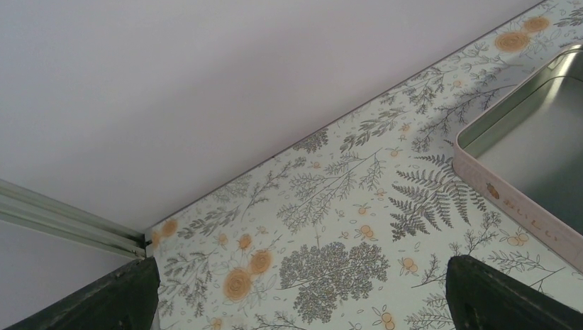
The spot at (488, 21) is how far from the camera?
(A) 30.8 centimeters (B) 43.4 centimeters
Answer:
(B)
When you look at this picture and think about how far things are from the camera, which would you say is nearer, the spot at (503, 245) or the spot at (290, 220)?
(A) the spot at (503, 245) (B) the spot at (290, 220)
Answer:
(A)
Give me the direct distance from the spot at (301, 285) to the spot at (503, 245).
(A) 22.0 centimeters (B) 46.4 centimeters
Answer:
(A)
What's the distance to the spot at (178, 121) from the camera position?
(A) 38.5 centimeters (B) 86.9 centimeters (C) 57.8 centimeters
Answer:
(A)
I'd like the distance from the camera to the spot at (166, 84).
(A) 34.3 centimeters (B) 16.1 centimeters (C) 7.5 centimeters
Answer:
(A)
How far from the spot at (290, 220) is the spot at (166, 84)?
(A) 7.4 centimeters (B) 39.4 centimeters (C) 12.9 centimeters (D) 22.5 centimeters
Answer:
(D)
